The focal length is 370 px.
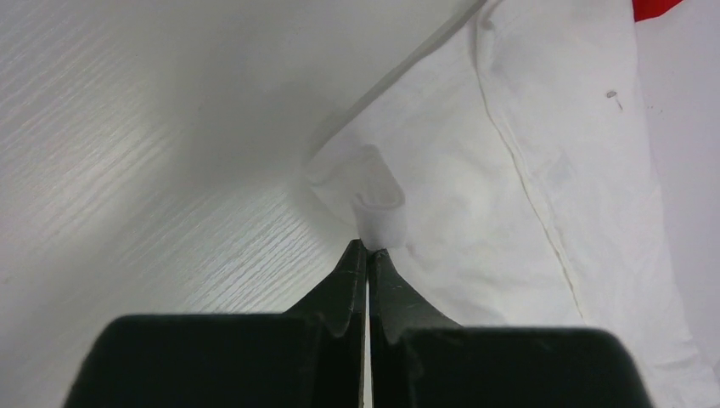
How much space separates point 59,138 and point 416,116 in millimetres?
161

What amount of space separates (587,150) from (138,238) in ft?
0.952

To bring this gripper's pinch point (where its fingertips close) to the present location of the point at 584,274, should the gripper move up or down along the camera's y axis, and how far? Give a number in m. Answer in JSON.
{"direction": "down", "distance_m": 0.041}

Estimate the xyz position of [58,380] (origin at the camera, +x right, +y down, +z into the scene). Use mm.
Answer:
(-144, 82, 170)

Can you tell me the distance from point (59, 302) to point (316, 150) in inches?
5.24

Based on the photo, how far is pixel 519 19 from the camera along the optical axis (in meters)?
0.209

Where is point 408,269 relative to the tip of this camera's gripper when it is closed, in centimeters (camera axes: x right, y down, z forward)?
(2.7, 2.2, 8.4)

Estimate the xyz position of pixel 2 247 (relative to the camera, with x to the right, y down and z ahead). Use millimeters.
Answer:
(-146, 18, 146)

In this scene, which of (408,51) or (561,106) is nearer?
(408,51)

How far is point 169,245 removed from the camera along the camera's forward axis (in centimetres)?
17.1

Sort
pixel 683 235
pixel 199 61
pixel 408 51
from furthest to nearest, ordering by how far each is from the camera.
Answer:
pixel 683 235
pixel 408 51
pixel 199 61

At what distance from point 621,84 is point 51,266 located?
0.353 metres

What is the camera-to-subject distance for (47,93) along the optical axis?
137mm

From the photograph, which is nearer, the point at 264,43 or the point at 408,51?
the point at 264,43

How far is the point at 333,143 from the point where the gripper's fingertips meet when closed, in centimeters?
6.6

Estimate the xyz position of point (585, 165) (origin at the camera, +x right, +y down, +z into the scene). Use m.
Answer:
(0.163, -0.029, 0.271)

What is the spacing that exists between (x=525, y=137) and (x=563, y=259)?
119 mm

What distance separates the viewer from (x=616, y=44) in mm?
245

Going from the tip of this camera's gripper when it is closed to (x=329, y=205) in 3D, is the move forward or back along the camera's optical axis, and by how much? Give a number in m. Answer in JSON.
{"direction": "forward", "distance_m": 0.048}

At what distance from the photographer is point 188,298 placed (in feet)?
0.599

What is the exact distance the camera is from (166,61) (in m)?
0.149

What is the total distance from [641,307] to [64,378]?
1.551ft

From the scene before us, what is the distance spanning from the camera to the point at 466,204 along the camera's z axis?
0.235 m

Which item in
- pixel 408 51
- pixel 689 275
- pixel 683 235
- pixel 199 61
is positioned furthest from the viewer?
pixel 689 275

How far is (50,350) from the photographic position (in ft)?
0.540

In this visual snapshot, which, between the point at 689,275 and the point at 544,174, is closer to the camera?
the point at 544,174

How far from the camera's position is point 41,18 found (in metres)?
0.130
